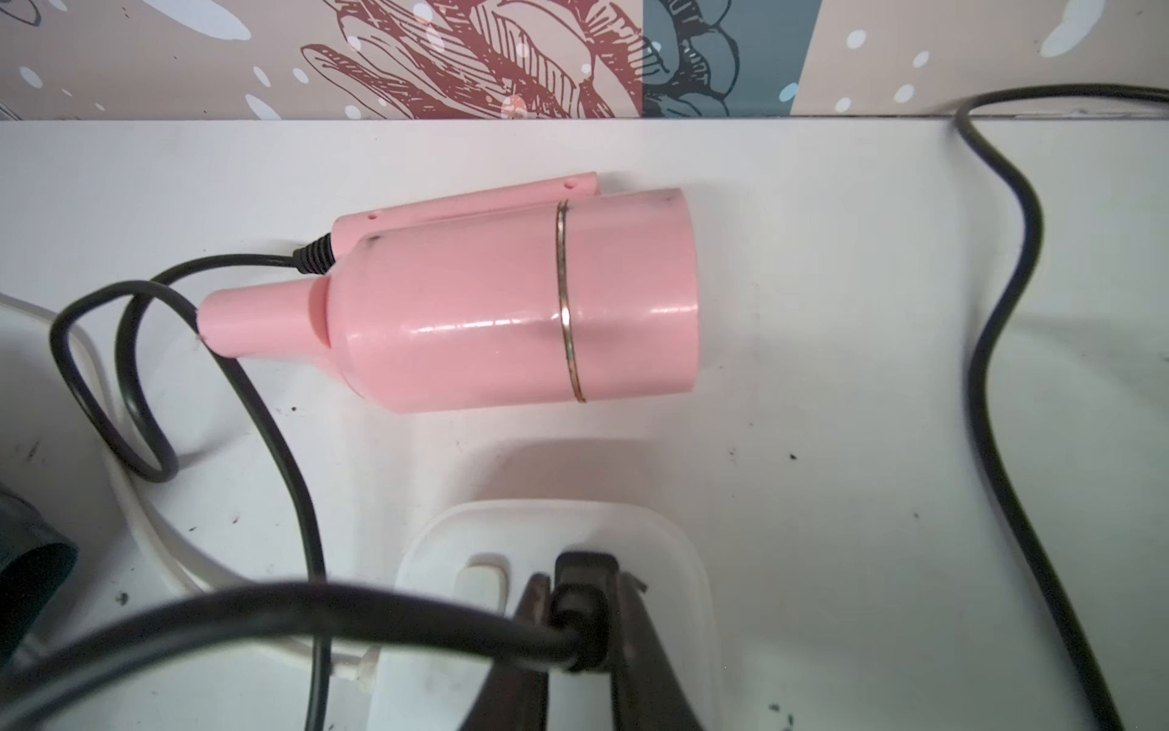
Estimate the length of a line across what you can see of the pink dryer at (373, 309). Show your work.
Actual span: about 15.5 cm
Edge pixels: (199, 328), (696, 276)
Span in pixels = sqrt((696 - 199)^2 + (328 - 276)^2) = 500 px
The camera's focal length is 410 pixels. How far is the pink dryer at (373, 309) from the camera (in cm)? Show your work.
Distance = focal length * actual span / span in pixels = 410 * 15.5 / 500 = 12.7 cm
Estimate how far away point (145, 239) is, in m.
0.246
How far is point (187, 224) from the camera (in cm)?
24.6
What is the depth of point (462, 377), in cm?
13.2
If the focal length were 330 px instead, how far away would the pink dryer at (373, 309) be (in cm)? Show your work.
Distance = focal length * actual span / span in pixels = 330 * 15.5 / 500 = 10.2 cm
